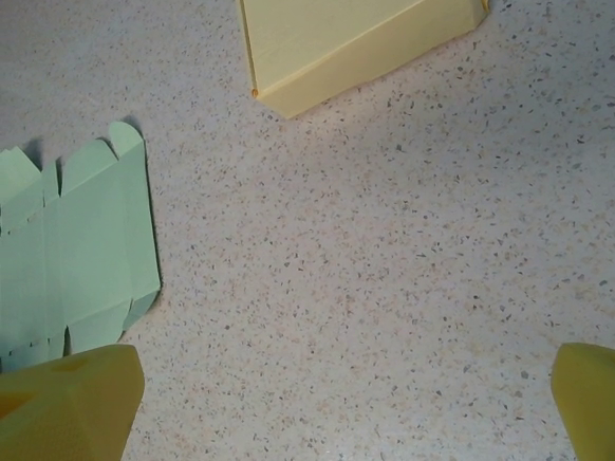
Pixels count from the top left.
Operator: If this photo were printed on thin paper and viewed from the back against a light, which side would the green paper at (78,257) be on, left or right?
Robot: right
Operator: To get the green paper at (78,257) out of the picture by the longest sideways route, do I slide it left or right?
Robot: right
